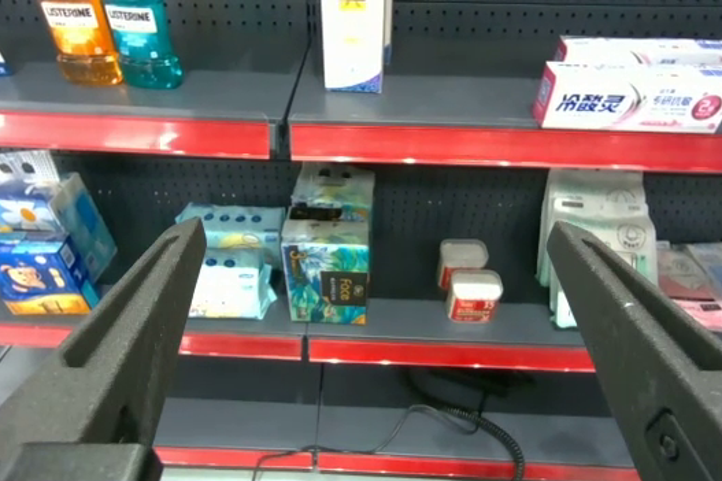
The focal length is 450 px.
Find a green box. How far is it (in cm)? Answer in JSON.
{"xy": [329, 254], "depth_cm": 66.8}
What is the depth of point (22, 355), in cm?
112.4
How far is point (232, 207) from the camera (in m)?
0.857
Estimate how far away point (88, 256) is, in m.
0.802
